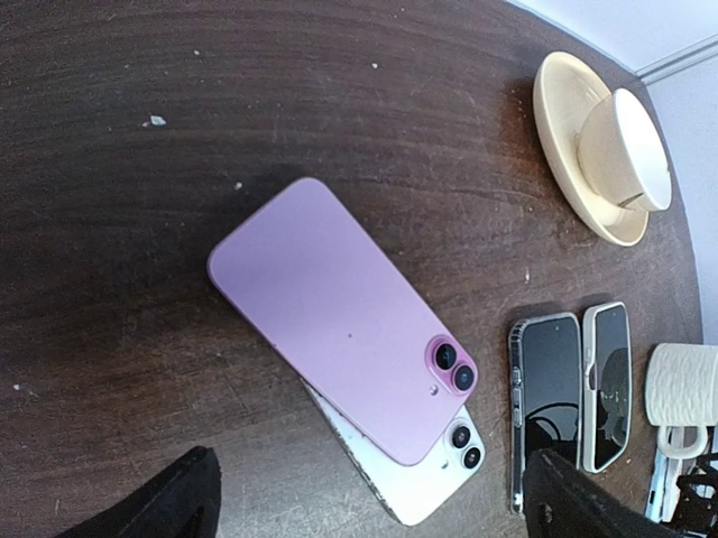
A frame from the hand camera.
Q: If the robot was trying to centre the white cup at column 622, row 156, did its aim overshoot to the right?
A. yes B. no
A: B.
Q: If each object's y is its pixel distance from the top edge of the image, which is farther from zero, the black phone at column 544, row 344 or the white cup at column 622, row 156?
A. the black phone B. the white cup
A: A.
